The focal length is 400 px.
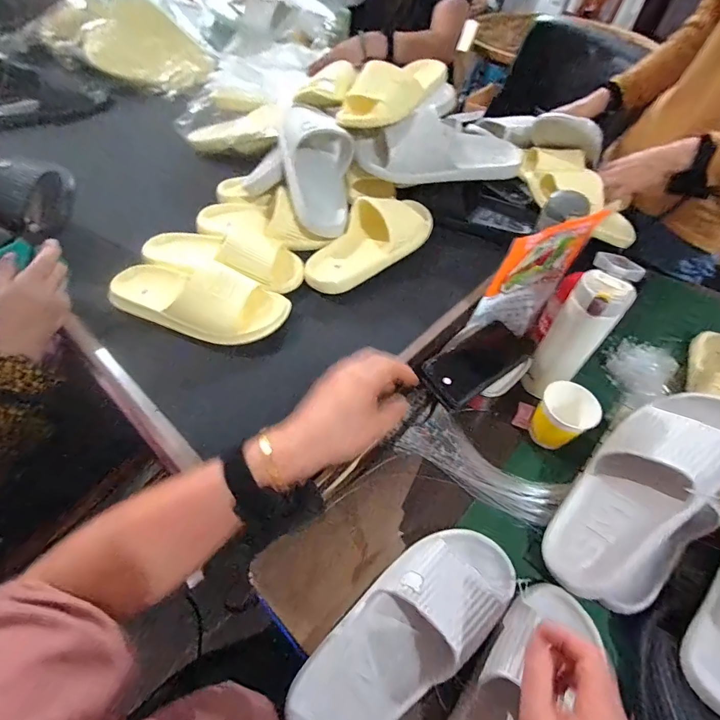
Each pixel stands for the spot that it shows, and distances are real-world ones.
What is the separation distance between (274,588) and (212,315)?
33.1 centimetres

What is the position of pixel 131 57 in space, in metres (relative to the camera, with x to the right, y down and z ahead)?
(-0.563, -0.744, 0.975)

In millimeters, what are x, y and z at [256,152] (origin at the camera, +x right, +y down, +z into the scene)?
(-202, -403, 770)

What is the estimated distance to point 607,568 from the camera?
0.431 meters

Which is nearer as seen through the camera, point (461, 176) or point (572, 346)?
point (572, 346)

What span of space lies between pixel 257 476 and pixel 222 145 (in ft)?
2.330

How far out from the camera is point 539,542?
0.482 metres

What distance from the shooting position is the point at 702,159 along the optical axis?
0.663 meters

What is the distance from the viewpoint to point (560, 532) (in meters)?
0.472

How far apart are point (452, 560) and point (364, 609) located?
0.108m

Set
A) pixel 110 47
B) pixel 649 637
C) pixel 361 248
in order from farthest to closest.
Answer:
1. pixel 110 47
2. pixel 361 248
3. pixel 649 637

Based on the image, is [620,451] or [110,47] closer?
[620,451]

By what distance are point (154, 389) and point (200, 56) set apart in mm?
970

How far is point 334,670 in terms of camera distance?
396mm

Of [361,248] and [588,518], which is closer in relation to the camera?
[588,518]

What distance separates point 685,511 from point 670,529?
0.081 ft

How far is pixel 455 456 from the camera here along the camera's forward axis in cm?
55.3

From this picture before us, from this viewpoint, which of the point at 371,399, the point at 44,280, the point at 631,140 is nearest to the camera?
the point at 371,399

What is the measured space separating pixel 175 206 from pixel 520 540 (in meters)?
1.177

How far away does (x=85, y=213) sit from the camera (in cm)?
100.0

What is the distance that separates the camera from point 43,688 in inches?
8.44

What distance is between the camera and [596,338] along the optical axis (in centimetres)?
52.0

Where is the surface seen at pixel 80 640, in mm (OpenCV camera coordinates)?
(-176, 177, 250)
